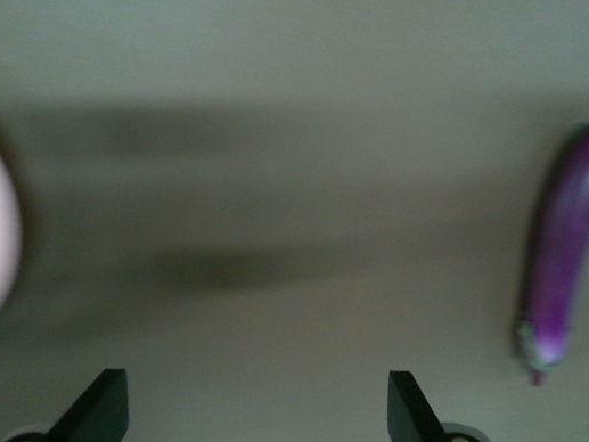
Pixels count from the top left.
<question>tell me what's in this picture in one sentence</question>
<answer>a blurry view of a plain pale surface with a purple eggplant at the right edge, part of a pale pinkish rounded thing at the left edge, and two dark gripper fingers at the bottom.</answer>
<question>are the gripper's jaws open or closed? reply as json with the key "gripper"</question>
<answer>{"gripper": "open"}</answer>
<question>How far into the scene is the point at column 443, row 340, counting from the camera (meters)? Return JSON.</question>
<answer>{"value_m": 0.394}</answer>
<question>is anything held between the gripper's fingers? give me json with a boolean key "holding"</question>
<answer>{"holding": false}</answer>
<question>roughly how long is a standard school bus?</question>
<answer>a full-size school bus is usually around 10 to 12 meters long.</answer>
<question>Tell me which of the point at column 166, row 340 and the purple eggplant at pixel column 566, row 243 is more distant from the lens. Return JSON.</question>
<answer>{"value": "purple eggplant at pixel column 566, row 243"}</answer>
